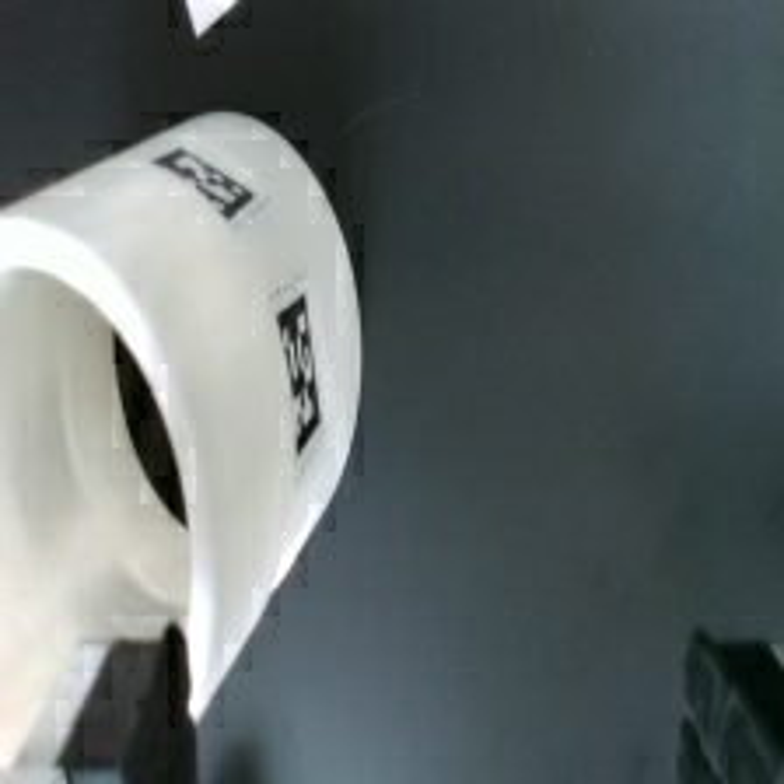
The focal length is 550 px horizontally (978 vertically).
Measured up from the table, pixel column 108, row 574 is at 1.8 inches.
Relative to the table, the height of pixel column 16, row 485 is 2.5 inches.
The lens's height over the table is 7.3 inches.
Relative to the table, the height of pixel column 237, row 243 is 2.5 inches.
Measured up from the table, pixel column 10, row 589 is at 2.8 inches.
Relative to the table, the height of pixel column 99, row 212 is 3.3 inches.
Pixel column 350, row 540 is 0.0 inches above the table.
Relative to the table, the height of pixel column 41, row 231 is 3.7 inches.
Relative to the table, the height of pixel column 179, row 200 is 2.7 inches.
